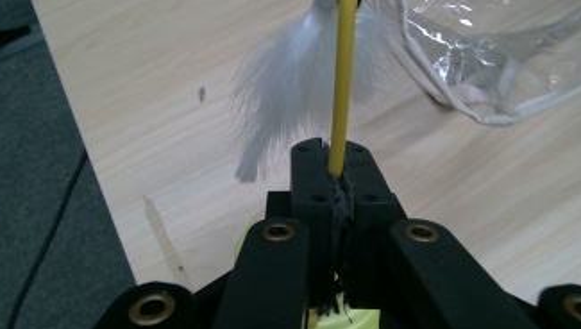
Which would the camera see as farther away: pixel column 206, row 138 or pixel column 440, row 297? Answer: The farther one is pixel column 206, row 138.
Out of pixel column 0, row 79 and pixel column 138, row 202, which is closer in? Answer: Pixel column 138, row 202.
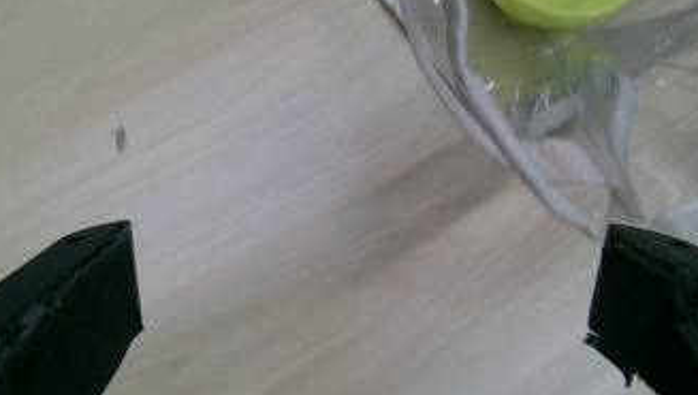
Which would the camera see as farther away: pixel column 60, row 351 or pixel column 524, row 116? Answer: The farther one is pixel column 524, row 116.
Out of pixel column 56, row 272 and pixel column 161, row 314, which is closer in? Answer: Pixel column 56, row 272.
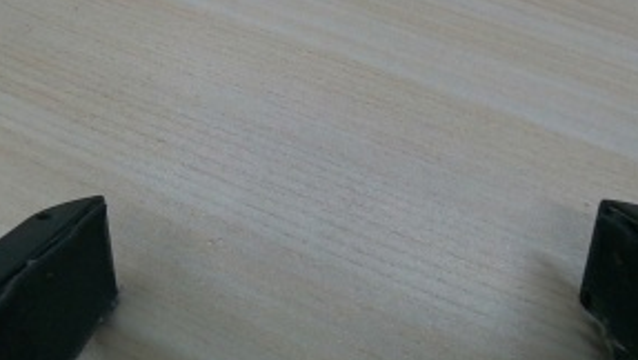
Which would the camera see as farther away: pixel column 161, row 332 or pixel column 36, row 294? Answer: The farther one is pixel column 161, row 332.
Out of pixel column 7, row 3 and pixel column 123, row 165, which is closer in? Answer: Pixel column 123, row 165.
